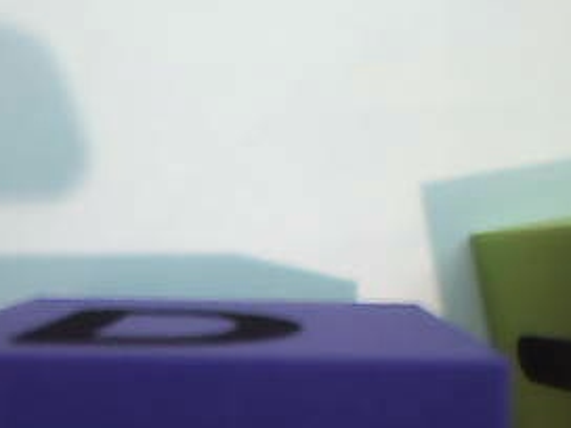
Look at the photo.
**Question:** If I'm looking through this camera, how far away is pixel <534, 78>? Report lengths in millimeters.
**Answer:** approximately 153 millimeters

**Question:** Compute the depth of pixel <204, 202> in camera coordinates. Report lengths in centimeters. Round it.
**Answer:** approximately 14 centimeters

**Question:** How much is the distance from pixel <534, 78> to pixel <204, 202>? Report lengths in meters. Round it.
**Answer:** approximately 0.06 meters

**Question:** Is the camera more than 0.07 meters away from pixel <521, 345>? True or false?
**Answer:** true

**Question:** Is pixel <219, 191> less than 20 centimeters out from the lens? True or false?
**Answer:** true

